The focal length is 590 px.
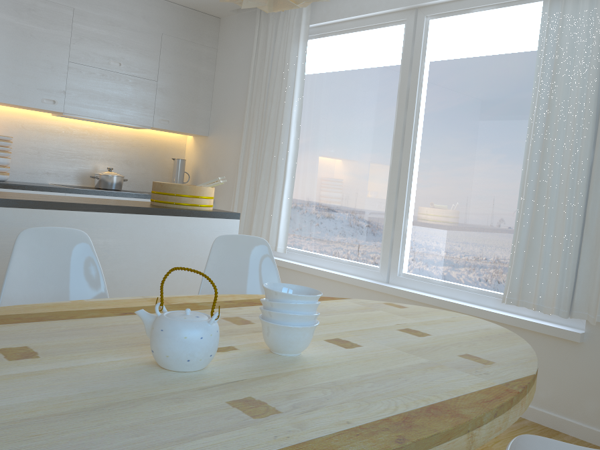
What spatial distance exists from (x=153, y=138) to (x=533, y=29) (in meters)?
3.67

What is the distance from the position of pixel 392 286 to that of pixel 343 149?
3.84ft

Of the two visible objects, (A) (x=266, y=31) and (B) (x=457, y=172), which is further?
(A) (x=266, y=31)

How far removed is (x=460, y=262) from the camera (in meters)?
3.76

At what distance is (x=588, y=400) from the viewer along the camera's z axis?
10.1 feet

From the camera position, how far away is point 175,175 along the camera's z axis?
5.73 meters

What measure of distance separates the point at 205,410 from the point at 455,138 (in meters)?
3.11

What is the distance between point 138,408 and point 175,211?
2.34 metres

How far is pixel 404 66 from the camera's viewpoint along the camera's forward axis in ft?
13.4

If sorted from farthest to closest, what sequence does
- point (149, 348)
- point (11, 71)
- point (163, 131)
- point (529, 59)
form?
1. point (163, 131)
2. point (11, 71)
3. point (529, 59)
4. point (149, 348)

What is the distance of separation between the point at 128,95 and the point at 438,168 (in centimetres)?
281

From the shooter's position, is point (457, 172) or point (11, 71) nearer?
point (457, 172)

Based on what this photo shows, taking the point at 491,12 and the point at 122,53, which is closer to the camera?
the point at 491,12

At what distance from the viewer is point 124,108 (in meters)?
5.13

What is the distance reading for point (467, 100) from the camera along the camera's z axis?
12.3ft

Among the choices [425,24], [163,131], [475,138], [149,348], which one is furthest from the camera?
[163,131]

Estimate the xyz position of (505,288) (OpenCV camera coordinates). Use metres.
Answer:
(1.17, 0.36, 3.38)

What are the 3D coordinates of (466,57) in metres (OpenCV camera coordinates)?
(1.07, -1.08, 3.77)

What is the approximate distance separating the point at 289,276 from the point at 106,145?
2.17 meters

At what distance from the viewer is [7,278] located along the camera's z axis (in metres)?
2.04

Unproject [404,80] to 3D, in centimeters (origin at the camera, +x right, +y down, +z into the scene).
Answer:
(73, -101, 409)

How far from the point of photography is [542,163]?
10.4 feet

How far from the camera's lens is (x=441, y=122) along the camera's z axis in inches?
153
